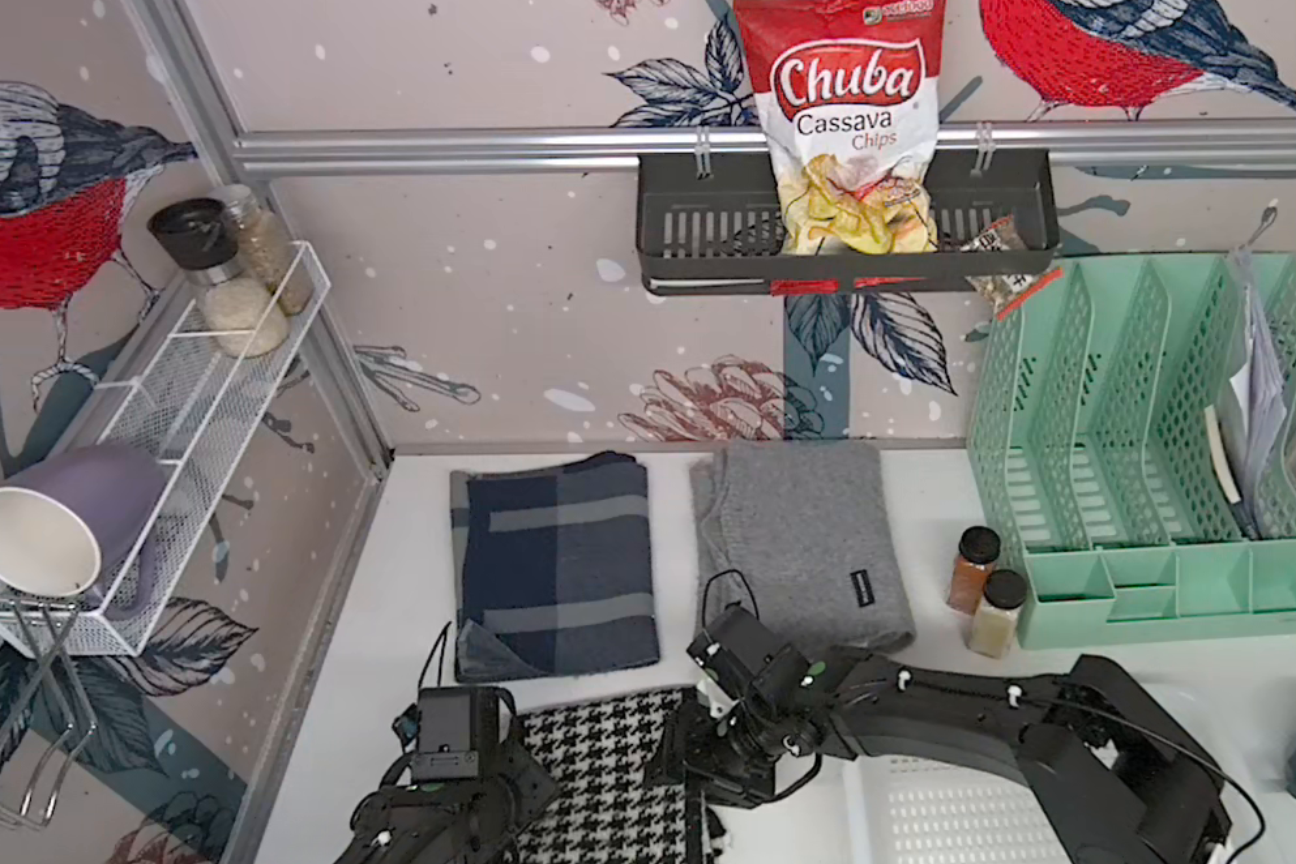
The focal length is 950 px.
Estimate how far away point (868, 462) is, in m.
1.172
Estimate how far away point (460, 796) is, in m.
0.654
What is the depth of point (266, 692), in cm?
104.2
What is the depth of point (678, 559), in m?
1.120
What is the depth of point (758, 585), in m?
1.045
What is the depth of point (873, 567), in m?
1.059
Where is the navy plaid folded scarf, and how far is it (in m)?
(552, 561), 1.094 m
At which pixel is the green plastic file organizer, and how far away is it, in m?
(1130, 424), 1.113 m
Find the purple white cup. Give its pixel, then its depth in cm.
(60, 524), 61.5 cm
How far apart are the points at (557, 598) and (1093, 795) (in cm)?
67.6
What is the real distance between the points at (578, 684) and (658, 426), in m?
0.396
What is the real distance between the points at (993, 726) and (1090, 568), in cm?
47.8
